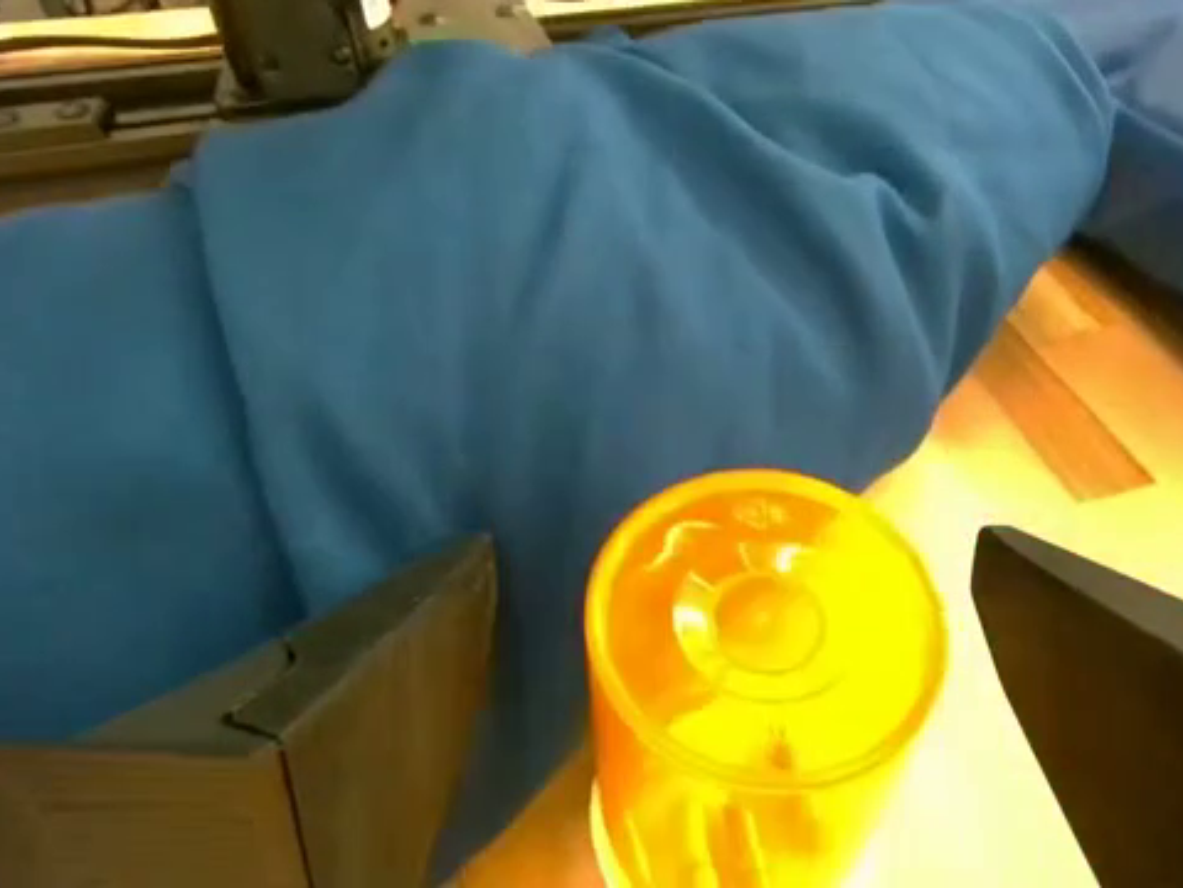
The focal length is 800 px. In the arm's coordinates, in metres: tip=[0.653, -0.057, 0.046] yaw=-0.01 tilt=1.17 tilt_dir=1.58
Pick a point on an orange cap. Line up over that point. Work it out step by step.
Orange cap: at (762, 617)
Where the gripper would land: (757, 581)
Gap right in the picture ≈ -0.001 m
Gap up in the picture ≈ -0.013 m
Picture right, in the arm's axes = (cos(yaw), sin(yaw)) = (cos(-0.01), sin(-0.01)) = (1.000, -0.010)
Picture up, in the arm's axes = (-sin(yaw), cos(yaw)) = (0.010, 1.000)
Move = gap right * picture right + gap up * picture up = -0.001 * (1.000, -0.010) + (-0.013) * (0.010, 1.000) = (-0.001, -0.013) m
New position = tip + move = (0.653, -0.057) + (-0.001, -0.013) = (0.652, -0.070) m
Distance to move = sqrt((-0.001)^2 + (-0.013)^2) = 0.013 m
Lined up before moving (within 0.02 m)? 0.013 < 0.02, so yes
